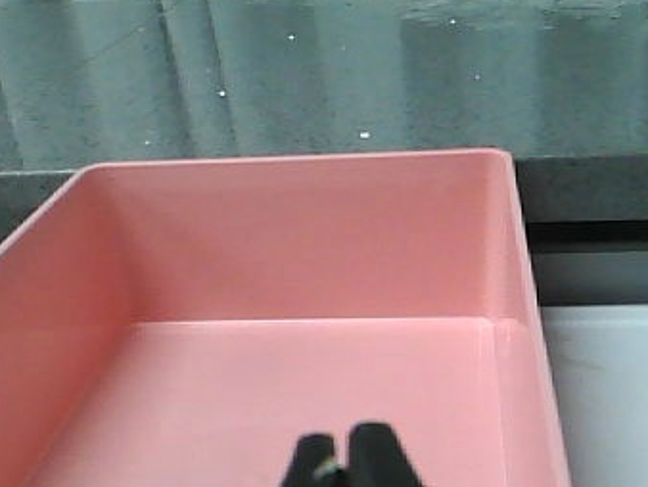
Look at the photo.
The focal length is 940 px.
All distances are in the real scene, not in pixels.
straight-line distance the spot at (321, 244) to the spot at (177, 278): 8.8 centimetres.
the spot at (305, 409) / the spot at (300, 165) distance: 13.3 centimetres.
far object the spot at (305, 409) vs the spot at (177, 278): The spot at (177, 278).
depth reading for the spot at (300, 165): 51.3 centimetres.
